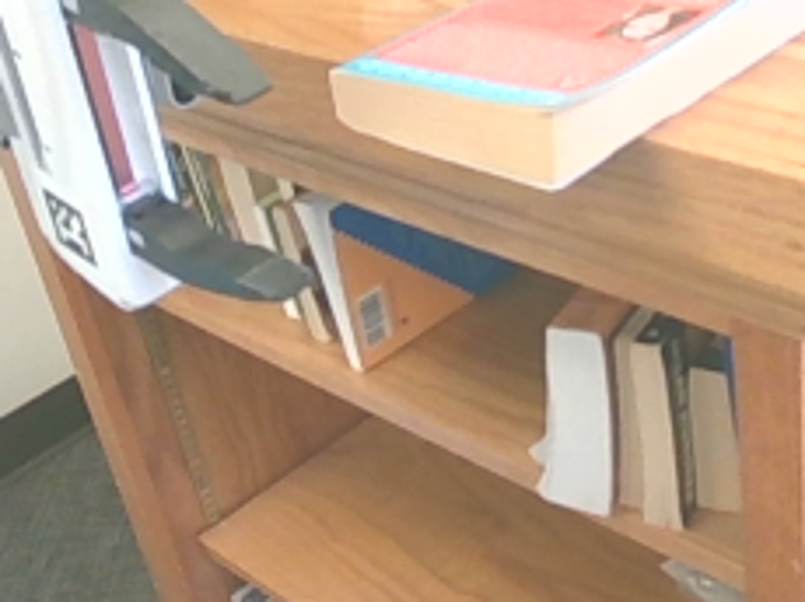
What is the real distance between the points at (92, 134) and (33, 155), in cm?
6.2
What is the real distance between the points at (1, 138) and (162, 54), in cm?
16.4
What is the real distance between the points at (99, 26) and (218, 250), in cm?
9.7
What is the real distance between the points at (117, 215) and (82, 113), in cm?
5.0
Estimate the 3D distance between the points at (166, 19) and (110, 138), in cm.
9.1
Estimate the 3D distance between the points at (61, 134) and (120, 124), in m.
0.024
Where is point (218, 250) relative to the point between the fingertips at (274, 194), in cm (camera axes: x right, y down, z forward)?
-2.8, 1.8, 4.5
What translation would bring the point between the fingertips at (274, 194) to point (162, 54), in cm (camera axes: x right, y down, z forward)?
-3.6, -4.7, -2.0
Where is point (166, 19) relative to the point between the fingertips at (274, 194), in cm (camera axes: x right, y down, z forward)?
-3.8, -6.2, -0.8
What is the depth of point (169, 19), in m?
0.491
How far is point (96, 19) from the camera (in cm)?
50.1
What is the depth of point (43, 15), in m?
0.516
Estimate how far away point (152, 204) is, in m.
0.572
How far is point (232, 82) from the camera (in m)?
0.468
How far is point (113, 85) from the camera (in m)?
0.557
